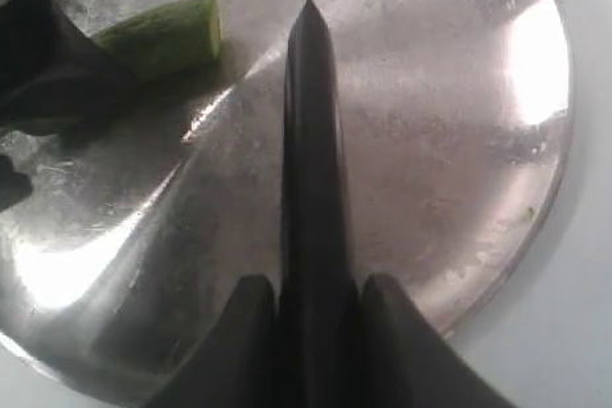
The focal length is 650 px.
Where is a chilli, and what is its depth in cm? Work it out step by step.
Pixel: (164, 34)
Edge pixels: (151, 9), (170, 74)
Apparent size = √((170 − 151)² + (74 − 9)²) = 68 px
Actual size ≈ 2.7 cm
Distance from the camera = focal length × actual size / apparent size = 650 × 2.7 / 68 = 25.8 cm
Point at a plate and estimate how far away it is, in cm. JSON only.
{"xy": [467, 91], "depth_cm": 26.5}
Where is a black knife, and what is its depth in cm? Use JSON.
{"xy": [312, 156], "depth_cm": 13.4}
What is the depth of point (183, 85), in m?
0.28
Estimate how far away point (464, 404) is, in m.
0.08
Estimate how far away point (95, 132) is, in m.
0.27
